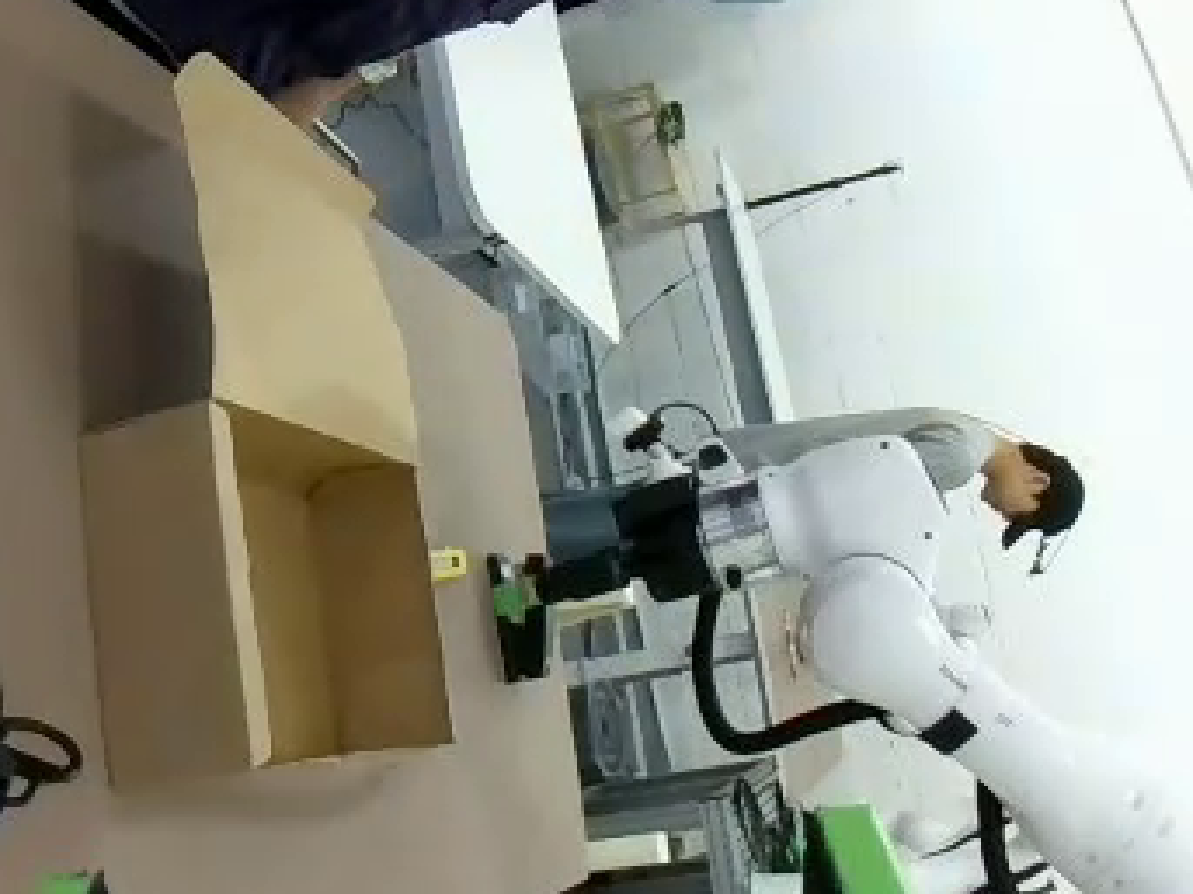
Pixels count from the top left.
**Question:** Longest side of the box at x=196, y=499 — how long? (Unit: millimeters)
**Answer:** around 411 millimeters

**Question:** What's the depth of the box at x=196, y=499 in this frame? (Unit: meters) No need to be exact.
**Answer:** I'd estimate 0.59 meters.

